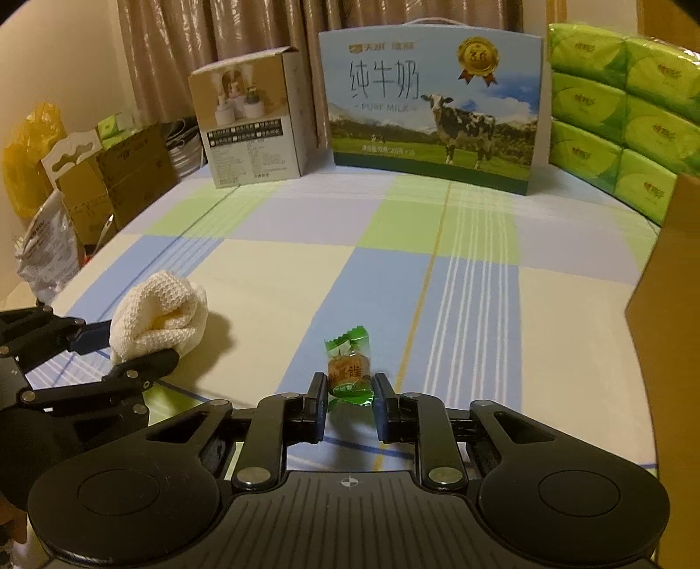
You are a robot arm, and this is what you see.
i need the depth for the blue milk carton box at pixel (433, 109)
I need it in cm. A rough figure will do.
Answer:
33 centimeters.
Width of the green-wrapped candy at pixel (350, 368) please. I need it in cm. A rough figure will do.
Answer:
2 centimeters.
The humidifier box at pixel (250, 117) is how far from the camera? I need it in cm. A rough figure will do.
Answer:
37 centimeters.
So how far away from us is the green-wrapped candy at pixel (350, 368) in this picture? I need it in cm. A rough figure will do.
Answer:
14 centimeters.
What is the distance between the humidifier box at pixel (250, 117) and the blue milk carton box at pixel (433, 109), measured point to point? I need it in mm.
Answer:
234 millimeters.
